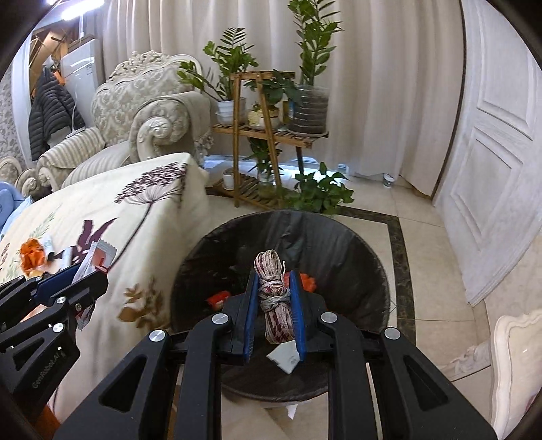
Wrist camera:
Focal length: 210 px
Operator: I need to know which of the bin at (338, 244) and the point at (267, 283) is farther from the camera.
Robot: bin at (338, 244)
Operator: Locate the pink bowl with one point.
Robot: No pink bowl visible.
